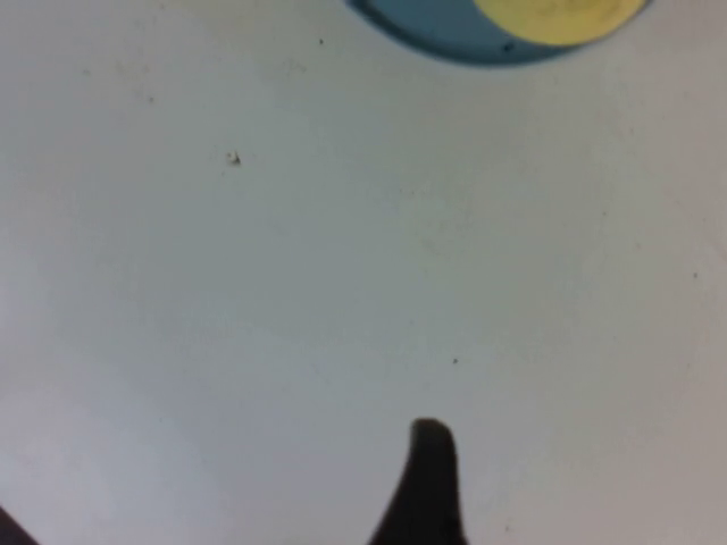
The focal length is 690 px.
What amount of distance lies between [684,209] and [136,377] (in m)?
0.287

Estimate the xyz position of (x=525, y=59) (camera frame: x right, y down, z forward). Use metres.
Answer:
(0.079, -0.109, 0.333)

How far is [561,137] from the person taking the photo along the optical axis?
34.0 centimetres

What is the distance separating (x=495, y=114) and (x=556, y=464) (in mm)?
181

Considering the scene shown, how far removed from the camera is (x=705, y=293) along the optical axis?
0.345 meters

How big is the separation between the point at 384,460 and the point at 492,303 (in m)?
0.099

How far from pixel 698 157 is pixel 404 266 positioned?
0.151m

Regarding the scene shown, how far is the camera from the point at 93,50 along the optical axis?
335 millimetres

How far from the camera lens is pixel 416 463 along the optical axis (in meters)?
0.096

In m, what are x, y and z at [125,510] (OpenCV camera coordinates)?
(-0.124, 0.117, 0.364)

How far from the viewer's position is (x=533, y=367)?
1.158 feet

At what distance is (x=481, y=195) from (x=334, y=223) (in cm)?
7.4

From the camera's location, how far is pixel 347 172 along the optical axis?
0.342m

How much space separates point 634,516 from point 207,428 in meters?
0.226

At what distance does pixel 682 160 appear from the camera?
0.339 metres

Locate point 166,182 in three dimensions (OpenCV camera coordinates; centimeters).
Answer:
(-9.6, -5.2, 34.2)

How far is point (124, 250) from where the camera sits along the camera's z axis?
34.6cm

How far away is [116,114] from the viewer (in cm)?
33.8
